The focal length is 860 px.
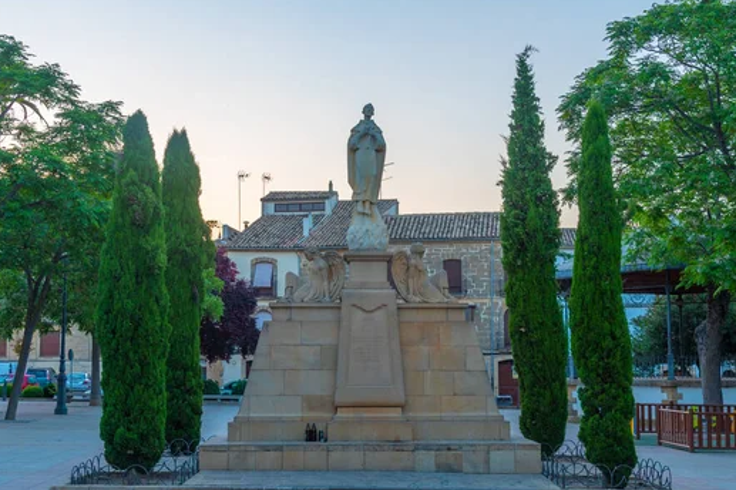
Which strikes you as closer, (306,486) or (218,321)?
(306,486)

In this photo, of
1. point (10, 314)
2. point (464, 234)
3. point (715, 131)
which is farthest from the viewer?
point (464, 234)

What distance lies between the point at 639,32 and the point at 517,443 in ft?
39.8

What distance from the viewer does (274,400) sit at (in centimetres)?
1369

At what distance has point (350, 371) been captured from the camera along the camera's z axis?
13588 mm

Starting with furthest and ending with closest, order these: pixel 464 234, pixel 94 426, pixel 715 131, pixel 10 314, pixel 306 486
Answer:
1. pixel 464 234
2. pixel 10 314
3. pixel 94 426
4. pixel 715 131
5. pixel 306 486

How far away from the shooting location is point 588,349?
12.3m

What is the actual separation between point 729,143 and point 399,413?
11596 mm

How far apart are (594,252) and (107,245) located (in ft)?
23.7

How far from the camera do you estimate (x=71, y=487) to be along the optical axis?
11.3 meters

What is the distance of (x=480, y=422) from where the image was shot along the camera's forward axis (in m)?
13.5

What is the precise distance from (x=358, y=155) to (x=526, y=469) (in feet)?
19.5

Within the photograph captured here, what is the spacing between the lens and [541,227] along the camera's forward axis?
17.0m

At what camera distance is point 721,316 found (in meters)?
23.2

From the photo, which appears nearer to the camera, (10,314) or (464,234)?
(10,314)

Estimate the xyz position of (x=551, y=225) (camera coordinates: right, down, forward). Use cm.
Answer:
(369, -39, 1724)

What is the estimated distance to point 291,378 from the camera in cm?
1384

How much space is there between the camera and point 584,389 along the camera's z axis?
482 inches

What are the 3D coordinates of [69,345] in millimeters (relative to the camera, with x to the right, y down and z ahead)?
(-19003, 6380, 54192)

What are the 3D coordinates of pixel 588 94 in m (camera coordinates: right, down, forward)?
(5.57, -3.79, 21.67)

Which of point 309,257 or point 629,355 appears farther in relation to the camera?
point 309,257

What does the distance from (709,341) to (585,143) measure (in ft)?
40.6

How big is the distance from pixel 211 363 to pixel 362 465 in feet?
129
